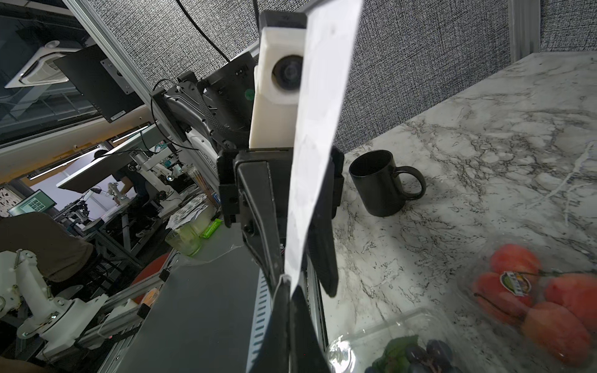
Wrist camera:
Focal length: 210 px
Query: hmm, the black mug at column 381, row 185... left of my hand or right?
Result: Right
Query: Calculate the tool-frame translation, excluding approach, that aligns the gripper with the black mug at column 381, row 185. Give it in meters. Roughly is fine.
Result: Right: 0.17 meters / down: 0.09 meters
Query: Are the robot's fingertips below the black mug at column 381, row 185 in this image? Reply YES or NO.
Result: YES
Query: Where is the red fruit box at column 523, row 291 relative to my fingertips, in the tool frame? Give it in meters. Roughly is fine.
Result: Right: 0.23 meters / down: 0.10 meters / forward: 0.08 meters
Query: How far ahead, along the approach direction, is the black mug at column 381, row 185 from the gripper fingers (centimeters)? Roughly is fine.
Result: 28 centimeters
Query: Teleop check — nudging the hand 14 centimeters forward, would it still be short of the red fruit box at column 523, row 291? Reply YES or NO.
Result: NO
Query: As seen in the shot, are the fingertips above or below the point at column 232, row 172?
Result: Below
